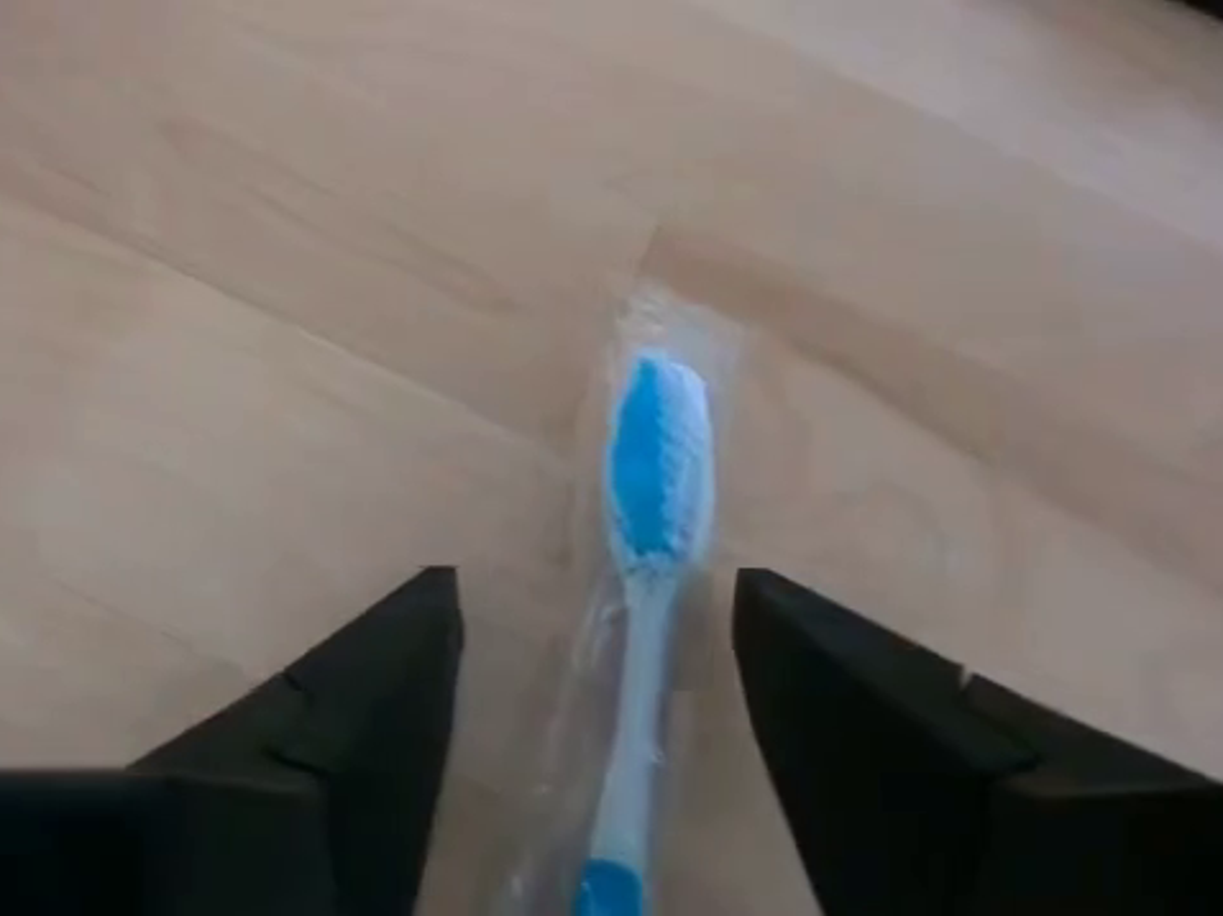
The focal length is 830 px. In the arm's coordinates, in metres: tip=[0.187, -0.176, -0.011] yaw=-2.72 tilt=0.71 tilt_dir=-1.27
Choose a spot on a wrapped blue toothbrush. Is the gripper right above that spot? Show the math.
Wrapped blue toothbrush: pixel (651, 495)
Going straight down, the gripper lands at: (593, 600)
Offset right in the picture ≈ 0.007 m
Offset up in the picture ≈ 0.013 m
Picture right, in the arm's axes = (cos(yaw), sin(yaw)) = (cos(-2.72), sin(-2.72)) = (-0.912, -0.409)
Picture up, in the arm's axes = (-sin(yaw), cos(yaw)) = (0.409, -0.912)
Move = offset right × picture right + offset up × picture up = 0.007 × (-0.912, -0.409) + 0.013 × (0.409, -0.912) = (-0.001, -0.015) m
Target = tip + move = (0.187, -0.176) + (-0.001, -0.015) = (0.186, -0.191) m
Distance to move = √((-0.001)² + (-0.015)²) = 0.015 m
Lined up (within 0.02 m)? 0.015 < 0.02, so yes
